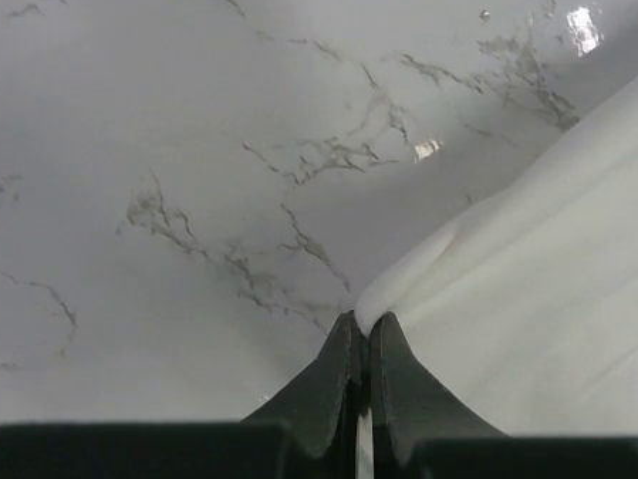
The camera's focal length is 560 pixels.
Report the depth value at the surface at <388, 104>. Use meters.
~0.184 m

The surface at <290, 456>: more than 0.07 m from the lens or not? Yes or no?
no

How much distance separates the camera from the surface at <253, 273>? Use meters.
~0.184 m

depth from camera for the surface at <533, 103>
Use meters.
~0.194 m

Tell which is farther away: the surface at <552, 228> or the surface at <41, 329>.
the surface at <552, 228>

